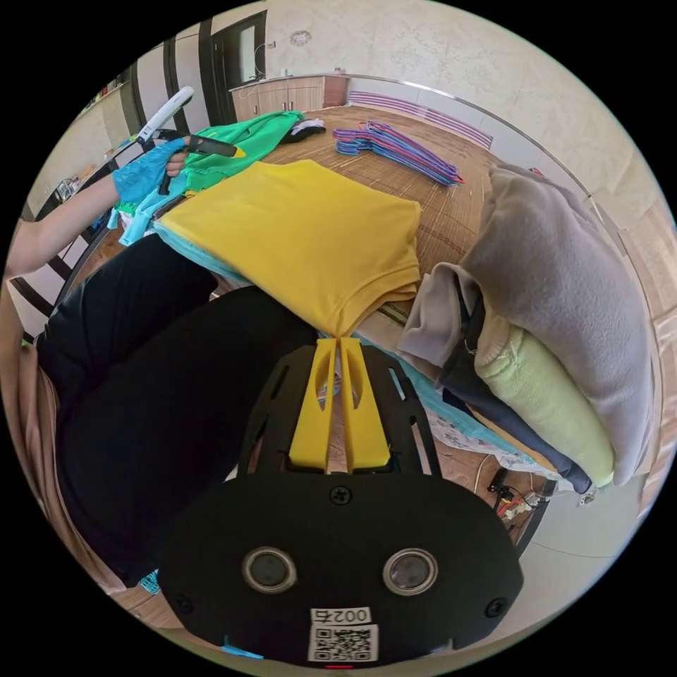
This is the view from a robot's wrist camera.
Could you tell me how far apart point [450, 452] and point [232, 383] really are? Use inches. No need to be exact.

Approx. 32in.

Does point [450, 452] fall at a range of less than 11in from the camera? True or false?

False.

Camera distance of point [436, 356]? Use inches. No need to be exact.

Approx. 7in.

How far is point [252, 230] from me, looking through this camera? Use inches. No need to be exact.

Approx. 8in.

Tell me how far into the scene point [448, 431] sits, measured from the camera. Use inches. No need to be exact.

Approx. 13in.

